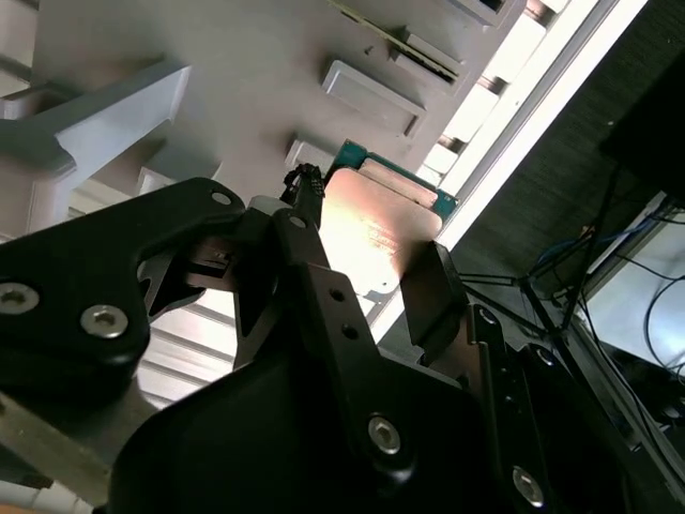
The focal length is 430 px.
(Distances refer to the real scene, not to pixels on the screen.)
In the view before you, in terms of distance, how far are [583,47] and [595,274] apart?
1.150m

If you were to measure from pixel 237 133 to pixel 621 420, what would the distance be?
1.156 metres

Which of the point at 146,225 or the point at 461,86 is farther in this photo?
the point at 461,86

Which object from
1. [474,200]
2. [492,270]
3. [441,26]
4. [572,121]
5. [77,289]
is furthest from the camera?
[492,270]

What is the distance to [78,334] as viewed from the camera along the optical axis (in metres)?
0.062

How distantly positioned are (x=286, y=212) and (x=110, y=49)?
181 millimetres

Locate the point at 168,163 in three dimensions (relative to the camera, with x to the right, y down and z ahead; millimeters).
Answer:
(-95, -50, 233)

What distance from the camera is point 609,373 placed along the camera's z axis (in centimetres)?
106.4

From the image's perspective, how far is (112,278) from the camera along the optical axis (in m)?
0.073

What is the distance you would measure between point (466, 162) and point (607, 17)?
101mm

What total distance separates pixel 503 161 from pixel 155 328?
0.943 feet

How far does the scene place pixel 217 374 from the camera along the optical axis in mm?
368

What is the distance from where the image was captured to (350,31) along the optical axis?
0.722 ft

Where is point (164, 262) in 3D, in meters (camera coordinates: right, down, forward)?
(-0.041, 0.002, 0.098)

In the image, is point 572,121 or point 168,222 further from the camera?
point 572,121

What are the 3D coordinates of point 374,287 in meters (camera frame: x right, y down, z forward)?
(0.013, 0.013, 0.166)

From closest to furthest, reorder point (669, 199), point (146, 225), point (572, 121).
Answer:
point (146, 225)
point (669, 199)
point (572, 121)

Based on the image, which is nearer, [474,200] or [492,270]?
[474,200]

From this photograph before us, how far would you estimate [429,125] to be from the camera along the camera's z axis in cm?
24.5

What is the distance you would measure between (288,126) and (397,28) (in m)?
0.079

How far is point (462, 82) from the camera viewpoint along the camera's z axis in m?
0.232

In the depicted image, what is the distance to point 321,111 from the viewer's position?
0.242 metres

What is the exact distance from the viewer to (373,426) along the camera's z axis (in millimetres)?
66
